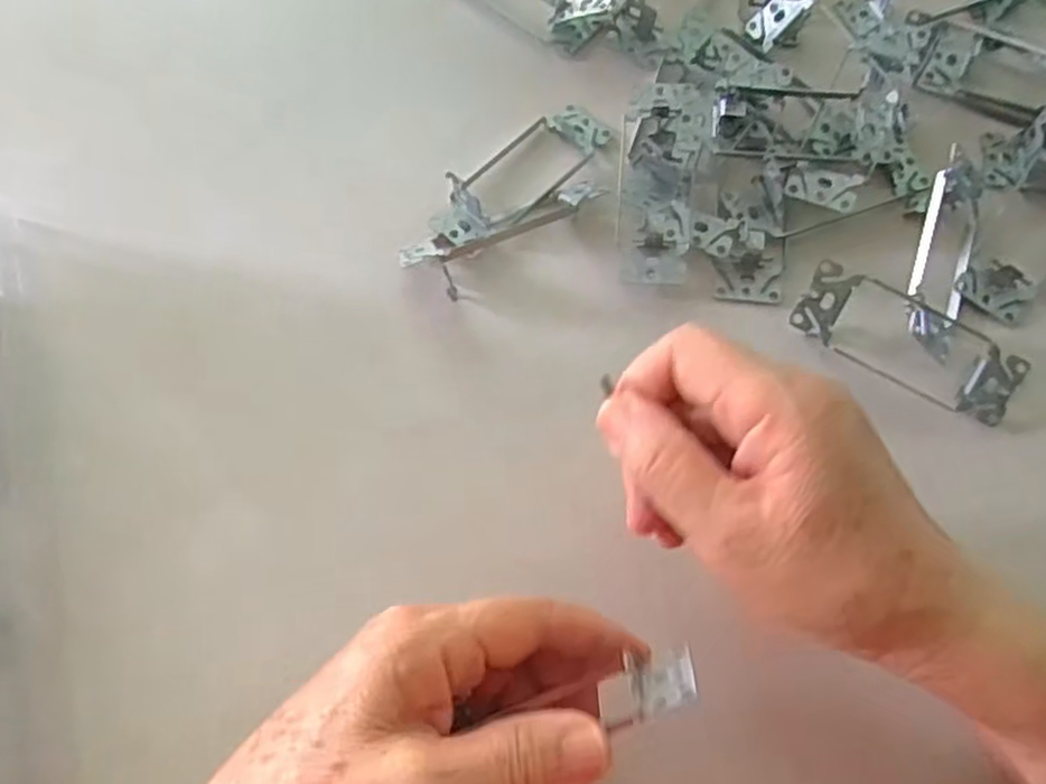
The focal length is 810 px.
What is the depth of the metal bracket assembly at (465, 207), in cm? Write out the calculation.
Edge pixels: (403, 266), (604, 123)
Real size: about 12.3 cm
Apparent size = sqrt((604 - 403)^2 + (266 - 123)^2) = 247 px
Depth = focal length * real size / apparent size = 810 * 12.3 / 247 = 40.3 cm
